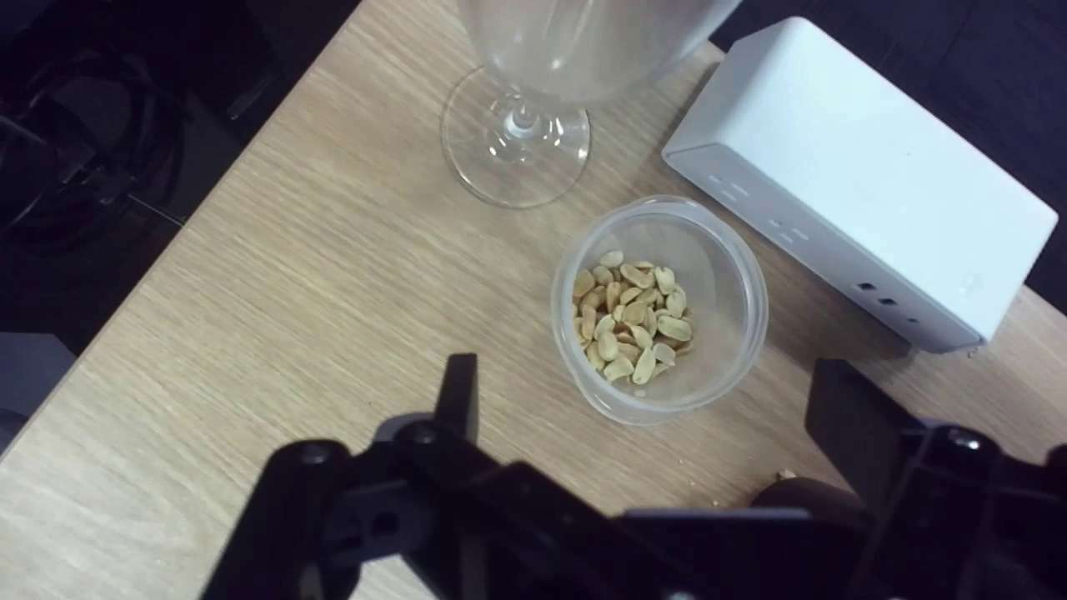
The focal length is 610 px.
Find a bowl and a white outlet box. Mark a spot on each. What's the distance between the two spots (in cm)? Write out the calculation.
Bowl: pixel (664, 230), depth ≈ 29.1 cm
White outlet box: pixel (805, 142), depth ≈ 28.3 cm
Difference across the image ≈ 7.5 cm
Depth difference = 29.1 − 28.3 = 0.8 cm
Distance = √(difference across the image² + depth difference²) = √(7.5² + 0.8²) = 7.5 cm
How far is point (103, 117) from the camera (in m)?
0.337
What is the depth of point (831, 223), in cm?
28.4
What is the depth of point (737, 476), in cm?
33.0
